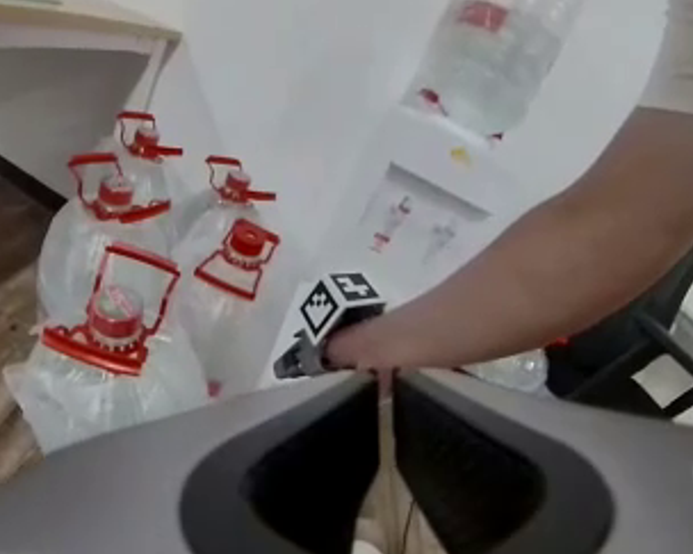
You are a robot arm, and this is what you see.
Give me the depth of the dispenser seen at (434, 206).
Maybe 680 millimeters.
Estimate how far the dispenser seen at (434, 206) lies from the bottle seen at (498, 39) in the physical scene.
The distance is about 365 millimeters.
What's the camera's distance to the bottle seen at (498, 39)?
That's 522 millimeters.
Range to pixel (190, 174)?
Roughly 849 millimeters from the viewpoint.
Give me the depth of pixel (292, 192).
About 964 millimeters.
